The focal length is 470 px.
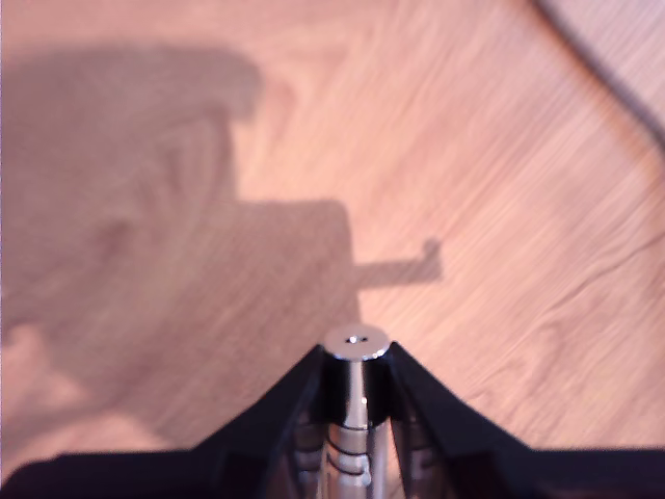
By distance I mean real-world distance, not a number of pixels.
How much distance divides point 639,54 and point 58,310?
0.794 ft

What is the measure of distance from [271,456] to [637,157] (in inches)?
7.81

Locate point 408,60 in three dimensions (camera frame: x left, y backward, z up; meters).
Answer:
(-0.024, -0.173, 0.073)

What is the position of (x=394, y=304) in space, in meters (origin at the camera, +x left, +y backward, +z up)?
(-0.020, -0.182, -0.018)

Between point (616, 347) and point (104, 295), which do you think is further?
point (616, 347)

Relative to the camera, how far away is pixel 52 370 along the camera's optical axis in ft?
0.512

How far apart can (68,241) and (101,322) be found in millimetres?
29

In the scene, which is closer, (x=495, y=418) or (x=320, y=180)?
(x=320, y=180)

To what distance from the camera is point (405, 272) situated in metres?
0.182

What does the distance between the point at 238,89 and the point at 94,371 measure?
10.7 centimetres

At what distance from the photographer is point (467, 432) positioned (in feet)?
0.274

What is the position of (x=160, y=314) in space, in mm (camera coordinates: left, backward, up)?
(63, -162, -19)

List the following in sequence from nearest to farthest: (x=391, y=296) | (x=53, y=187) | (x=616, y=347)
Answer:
1. (x=53, y=187)
2. (x=391, y=296)
3. (x=616, y=347)

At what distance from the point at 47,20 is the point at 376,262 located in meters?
0.133

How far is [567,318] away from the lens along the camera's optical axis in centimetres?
20.2

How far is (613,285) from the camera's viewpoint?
8.08 inches

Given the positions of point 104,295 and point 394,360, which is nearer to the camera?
point 394,360

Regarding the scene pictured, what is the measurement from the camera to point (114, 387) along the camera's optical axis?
16.1 centimetres

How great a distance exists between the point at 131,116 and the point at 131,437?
109mm

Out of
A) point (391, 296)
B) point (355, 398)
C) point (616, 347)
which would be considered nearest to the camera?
point (355, 398)

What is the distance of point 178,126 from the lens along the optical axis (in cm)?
15.7

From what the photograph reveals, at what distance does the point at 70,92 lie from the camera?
14.9cm

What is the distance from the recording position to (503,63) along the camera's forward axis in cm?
18.2
